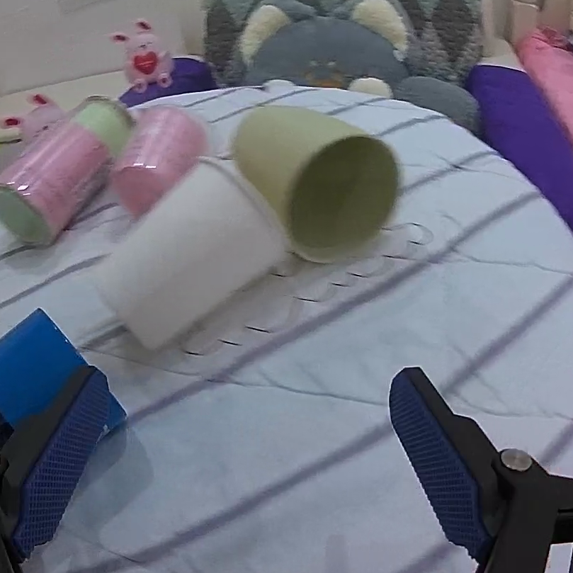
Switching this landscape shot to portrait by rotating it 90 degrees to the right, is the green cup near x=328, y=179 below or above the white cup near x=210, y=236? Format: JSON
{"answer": "below"}
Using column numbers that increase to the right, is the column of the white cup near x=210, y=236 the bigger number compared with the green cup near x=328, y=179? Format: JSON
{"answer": "no"}
